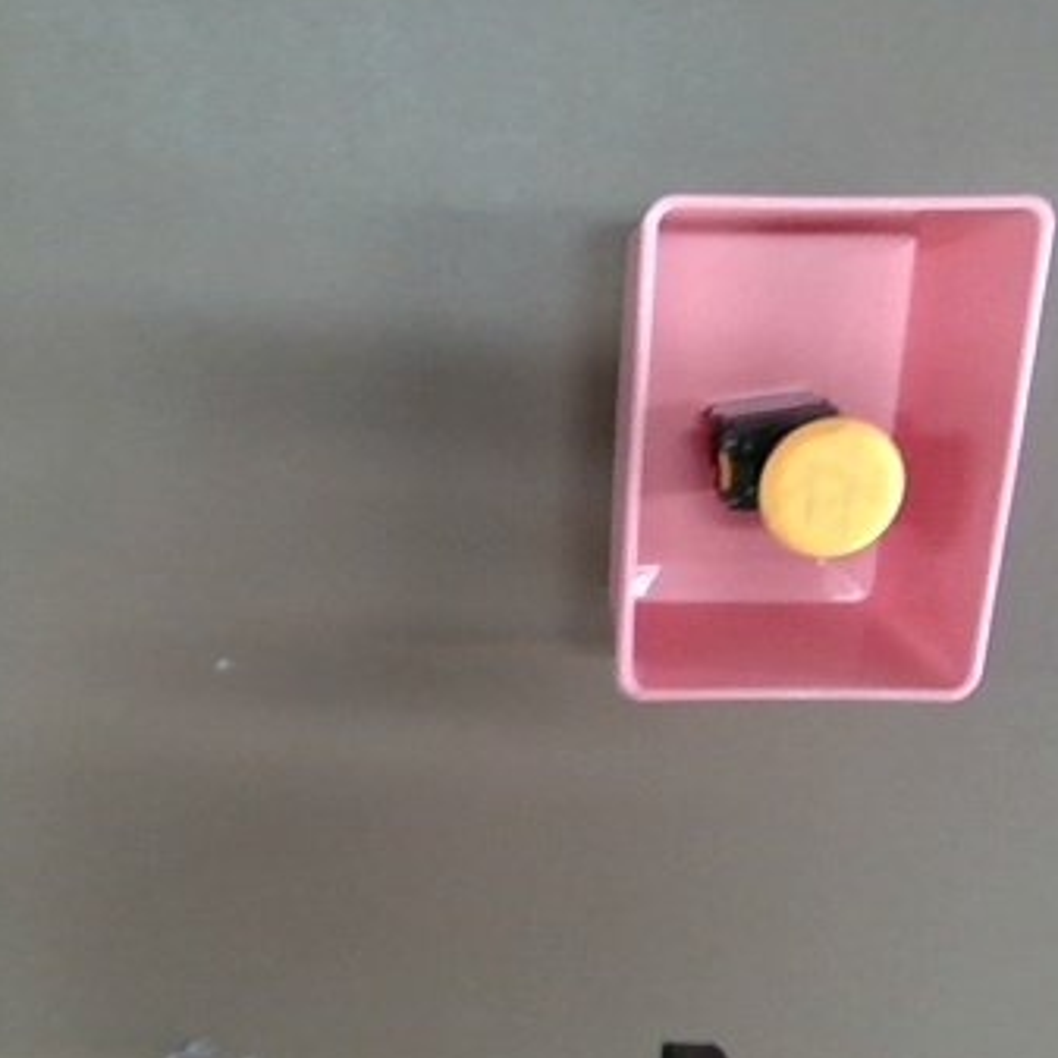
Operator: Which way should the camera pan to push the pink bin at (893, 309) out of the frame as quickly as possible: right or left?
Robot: Left.
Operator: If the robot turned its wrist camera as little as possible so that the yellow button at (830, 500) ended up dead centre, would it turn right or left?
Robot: Right.
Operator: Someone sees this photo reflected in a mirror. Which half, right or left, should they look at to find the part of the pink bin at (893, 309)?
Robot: Left.
